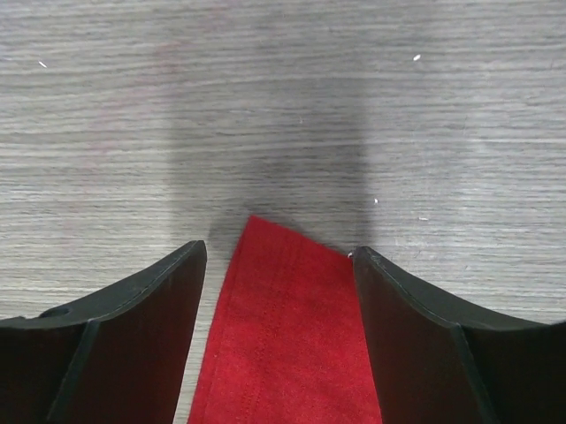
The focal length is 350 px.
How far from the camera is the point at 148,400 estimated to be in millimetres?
89

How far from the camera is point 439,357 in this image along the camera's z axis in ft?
0.22

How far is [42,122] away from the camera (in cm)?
15.2

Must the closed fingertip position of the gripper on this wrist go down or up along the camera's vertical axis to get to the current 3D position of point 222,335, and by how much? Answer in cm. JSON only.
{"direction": "down", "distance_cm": 4.2}

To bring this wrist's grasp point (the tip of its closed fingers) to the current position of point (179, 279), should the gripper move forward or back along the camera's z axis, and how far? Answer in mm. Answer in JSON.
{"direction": "back", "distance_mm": 37}

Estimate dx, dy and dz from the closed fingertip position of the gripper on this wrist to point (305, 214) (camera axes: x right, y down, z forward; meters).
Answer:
(0.012, -0.017, 0.001)

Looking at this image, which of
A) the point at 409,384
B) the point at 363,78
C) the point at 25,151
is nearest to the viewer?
the point at 409,384

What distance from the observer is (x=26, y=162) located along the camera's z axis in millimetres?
157

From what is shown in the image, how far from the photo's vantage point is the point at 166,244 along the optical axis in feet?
0.53

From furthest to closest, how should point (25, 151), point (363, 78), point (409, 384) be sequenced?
point (25, 151), point (363, 78), point (409, 384)

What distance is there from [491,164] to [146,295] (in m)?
0.14

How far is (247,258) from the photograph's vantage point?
0.16 meters

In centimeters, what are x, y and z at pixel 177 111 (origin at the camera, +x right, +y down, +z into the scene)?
(-4.5, -4.2, 14.5)

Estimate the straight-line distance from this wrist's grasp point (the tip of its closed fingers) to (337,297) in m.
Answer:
0.04

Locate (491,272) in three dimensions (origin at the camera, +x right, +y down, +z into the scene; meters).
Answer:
(0.090, 0.027, 0.149)

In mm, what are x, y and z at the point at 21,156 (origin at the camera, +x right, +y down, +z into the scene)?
(-120, -25, 157)

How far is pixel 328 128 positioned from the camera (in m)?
0.14

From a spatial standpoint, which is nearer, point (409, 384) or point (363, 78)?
point (409, 384)

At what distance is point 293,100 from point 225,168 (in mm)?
40

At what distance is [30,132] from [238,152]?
0.10 meters

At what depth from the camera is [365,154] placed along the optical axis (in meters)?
0.14

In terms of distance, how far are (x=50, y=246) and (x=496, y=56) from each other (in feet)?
0.69

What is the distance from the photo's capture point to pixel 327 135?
0.14 metres

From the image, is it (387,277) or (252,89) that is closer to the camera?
(387,277)

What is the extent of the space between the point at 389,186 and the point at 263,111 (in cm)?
6.1

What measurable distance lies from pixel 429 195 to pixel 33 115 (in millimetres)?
175
